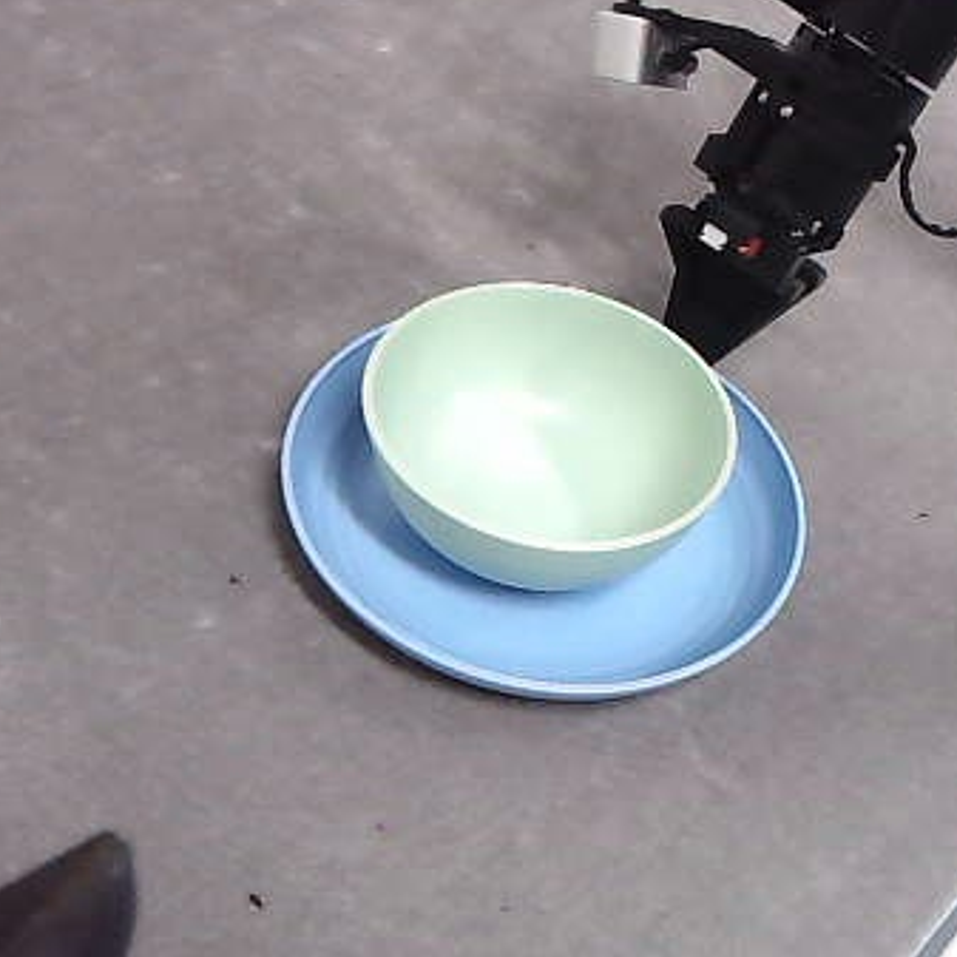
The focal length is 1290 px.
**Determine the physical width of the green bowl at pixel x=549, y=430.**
13.1 cm

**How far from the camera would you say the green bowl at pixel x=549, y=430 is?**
52.1 cm

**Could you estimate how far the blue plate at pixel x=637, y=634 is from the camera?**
47.0 cm

